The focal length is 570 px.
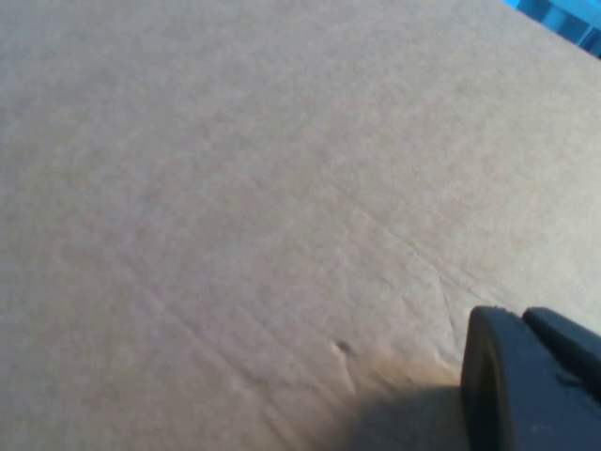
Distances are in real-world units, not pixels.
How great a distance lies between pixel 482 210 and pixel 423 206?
1.9 centimetres

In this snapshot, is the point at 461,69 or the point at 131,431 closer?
the point at 131,431

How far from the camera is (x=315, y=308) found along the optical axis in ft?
0.435

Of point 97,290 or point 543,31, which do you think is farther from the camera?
point 543,31

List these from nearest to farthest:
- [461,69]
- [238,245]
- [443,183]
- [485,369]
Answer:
1. [485,369]
2. [238,245]
3. [443,183]
4. [461,69]

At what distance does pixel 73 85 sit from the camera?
0.522 ft

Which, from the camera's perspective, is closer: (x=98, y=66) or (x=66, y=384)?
(x=66, y=384)

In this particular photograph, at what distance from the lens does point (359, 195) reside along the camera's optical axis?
0.524 ft

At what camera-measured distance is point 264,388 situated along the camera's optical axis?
0.117 meters

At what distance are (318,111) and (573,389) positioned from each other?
4.62 inches

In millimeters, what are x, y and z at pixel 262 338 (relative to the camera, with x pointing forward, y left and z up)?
(124, 7, -23)

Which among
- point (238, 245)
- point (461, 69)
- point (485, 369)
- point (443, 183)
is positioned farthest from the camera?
point (461, 69)

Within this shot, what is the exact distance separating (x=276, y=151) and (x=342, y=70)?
0.051 meters

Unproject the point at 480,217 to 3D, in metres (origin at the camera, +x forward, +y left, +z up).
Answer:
(0.166, -0.054, 0.005)

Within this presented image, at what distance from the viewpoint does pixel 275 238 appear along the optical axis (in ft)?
0.468

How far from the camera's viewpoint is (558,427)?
0.242 feet

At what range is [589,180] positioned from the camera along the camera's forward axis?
0.190 meters

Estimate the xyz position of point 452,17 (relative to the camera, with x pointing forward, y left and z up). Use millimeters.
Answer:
(239, -66, 90)

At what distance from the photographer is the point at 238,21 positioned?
0.653 feet

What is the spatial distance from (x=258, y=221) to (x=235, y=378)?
0.043 meters

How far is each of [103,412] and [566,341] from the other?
8.4cm

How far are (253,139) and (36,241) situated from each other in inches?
2.57

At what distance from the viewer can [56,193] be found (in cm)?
13.5
